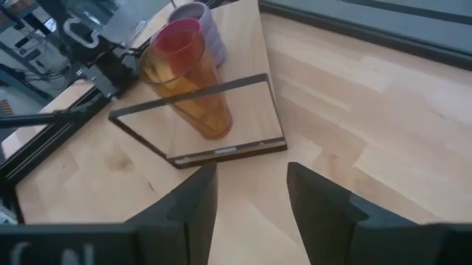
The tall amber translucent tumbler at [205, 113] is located 232 millimeters from the end effector's fingertips.
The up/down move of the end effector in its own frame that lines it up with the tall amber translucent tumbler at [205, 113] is 36 millimeters down.
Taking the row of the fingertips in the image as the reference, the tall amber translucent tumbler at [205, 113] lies above it.
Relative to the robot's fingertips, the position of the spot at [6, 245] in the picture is lower.
